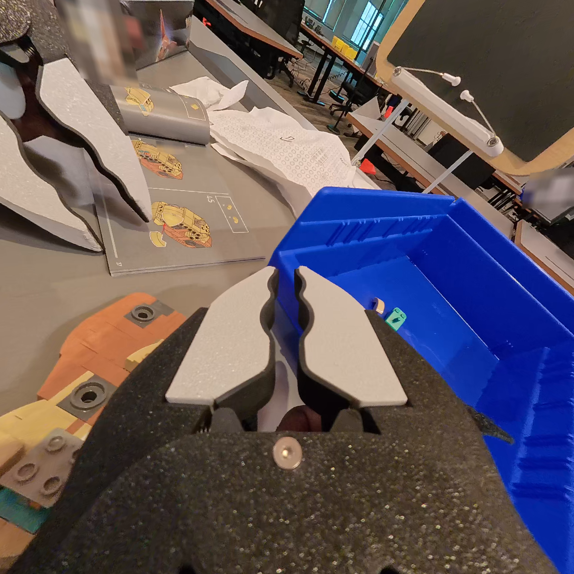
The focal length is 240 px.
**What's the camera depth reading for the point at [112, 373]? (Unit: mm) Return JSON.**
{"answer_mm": 110}

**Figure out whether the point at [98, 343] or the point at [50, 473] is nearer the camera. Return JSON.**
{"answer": "point at [50, 473]"}

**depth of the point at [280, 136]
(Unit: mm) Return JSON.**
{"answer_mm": 349}

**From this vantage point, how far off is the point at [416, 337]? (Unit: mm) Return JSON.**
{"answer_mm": 269}

